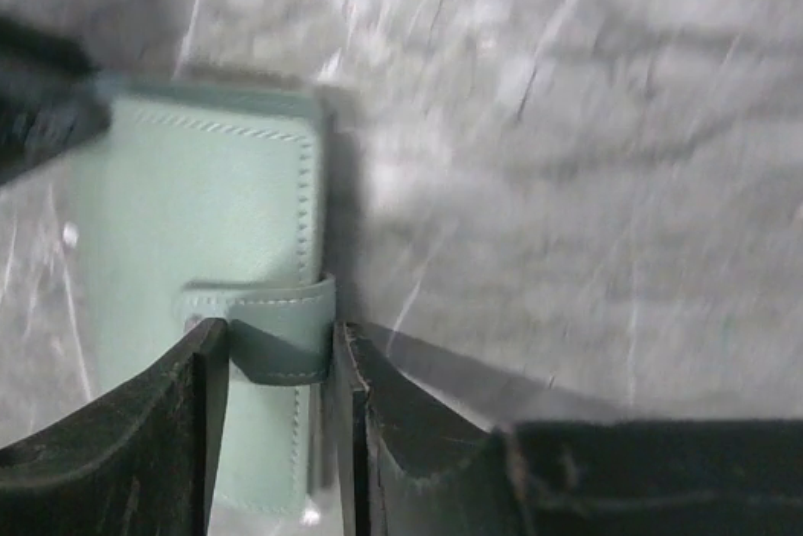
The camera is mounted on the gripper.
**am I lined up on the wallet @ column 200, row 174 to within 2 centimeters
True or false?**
false

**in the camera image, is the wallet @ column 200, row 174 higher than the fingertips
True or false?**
True.

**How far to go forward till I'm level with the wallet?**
Roughly 2.5 centimeters ahead of the tips.

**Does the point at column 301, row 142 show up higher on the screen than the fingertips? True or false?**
True.

